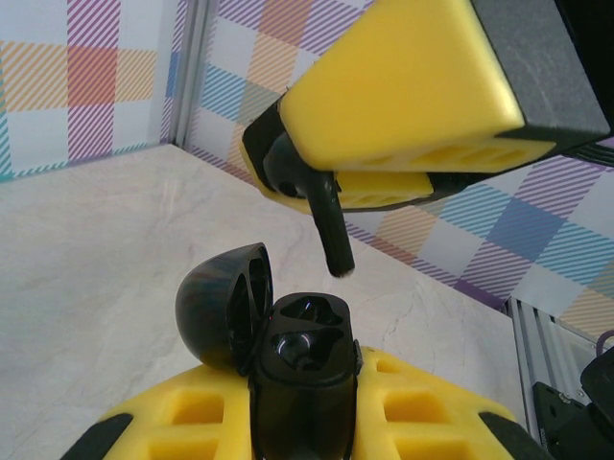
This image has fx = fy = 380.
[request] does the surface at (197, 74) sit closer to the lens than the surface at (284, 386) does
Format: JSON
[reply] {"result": false}
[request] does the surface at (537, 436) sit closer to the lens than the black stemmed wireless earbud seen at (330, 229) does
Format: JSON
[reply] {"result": false}
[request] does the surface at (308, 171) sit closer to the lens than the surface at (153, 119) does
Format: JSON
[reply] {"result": true}
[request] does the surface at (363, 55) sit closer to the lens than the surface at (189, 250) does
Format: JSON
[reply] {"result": true}
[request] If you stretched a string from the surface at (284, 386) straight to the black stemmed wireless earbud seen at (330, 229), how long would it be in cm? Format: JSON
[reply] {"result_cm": 3.1}
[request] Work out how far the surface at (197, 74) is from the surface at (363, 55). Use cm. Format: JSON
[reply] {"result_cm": 77.4}
